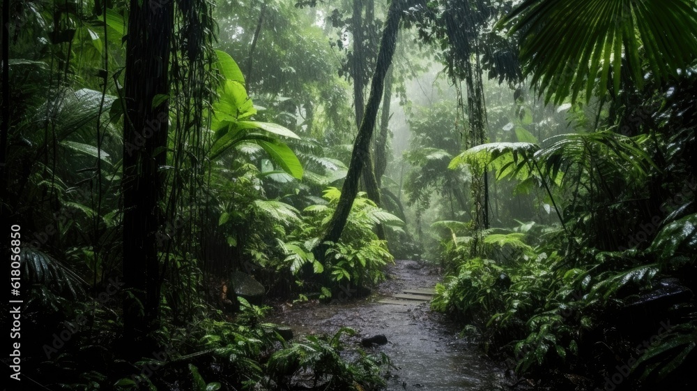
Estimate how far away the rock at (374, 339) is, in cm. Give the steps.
Edge pixels: (360, 342), (387, 339)
Real size ≈ 29.4 cm
Size in pixels = √((387 − 360)² + (342 − 339)²) = 27 px
Focal length ≈ 370 px
Distance from the camera = focal length × real size / size in pixels = 370 × 29.4 / 27 = 402.9 cm
